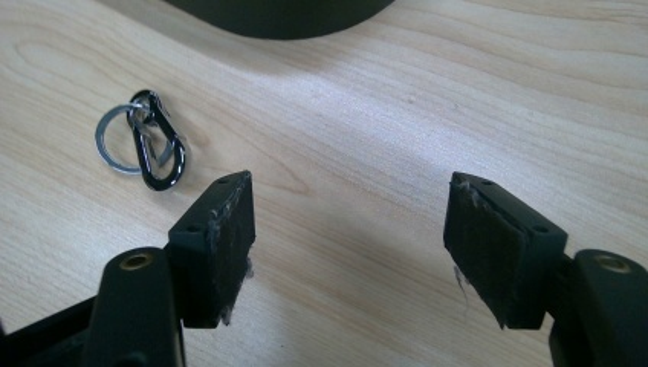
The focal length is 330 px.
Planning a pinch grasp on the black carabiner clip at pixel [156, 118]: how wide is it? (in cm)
1.7 centimeters
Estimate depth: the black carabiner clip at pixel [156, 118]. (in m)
0.137 meters
